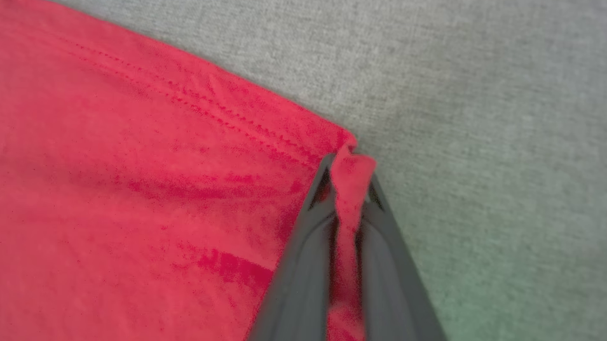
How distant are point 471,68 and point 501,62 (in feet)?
0.034

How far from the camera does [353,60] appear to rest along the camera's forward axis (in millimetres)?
108

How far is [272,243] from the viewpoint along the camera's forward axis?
4.02 inches

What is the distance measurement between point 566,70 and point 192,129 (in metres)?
0.132

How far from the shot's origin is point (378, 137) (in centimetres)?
10.3

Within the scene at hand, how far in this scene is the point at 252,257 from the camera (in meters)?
0.104

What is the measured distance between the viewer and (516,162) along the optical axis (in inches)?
3.66

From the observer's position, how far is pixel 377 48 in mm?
107

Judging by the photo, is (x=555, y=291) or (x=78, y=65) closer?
(x=555, y=291)

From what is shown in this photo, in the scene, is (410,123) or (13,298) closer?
(410,123)

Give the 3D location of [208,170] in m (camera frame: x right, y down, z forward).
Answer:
(-0.032, 0.000, 0.112)

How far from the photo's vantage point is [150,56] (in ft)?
0.395

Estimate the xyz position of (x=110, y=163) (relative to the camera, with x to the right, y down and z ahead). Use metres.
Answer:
(-0.069, -0.003, 0.120)

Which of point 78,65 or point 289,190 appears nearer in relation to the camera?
point 289,190

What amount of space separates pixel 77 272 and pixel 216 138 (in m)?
0.068

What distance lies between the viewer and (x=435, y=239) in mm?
96

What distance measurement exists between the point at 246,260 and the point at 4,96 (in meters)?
0.117
